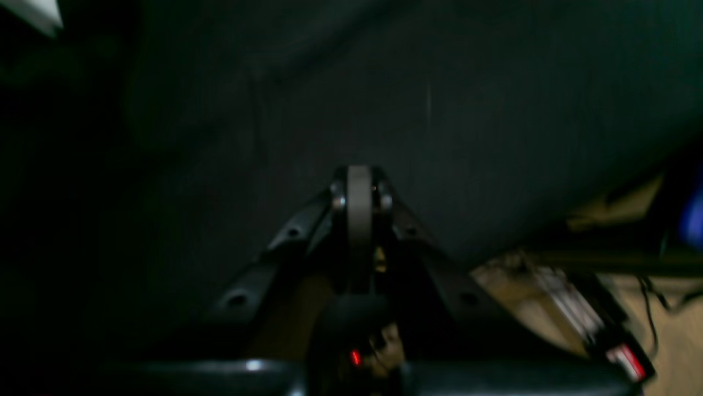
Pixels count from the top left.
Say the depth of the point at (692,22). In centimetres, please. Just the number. 14.9
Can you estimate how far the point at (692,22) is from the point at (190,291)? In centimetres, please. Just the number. 31.9
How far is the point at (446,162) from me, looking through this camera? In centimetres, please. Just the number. 16.9
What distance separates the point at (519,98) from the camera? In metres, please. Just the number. 0.165
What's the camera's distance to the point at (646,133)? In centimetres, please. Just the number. 14.7
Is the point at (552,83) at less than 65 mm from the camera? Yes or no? no
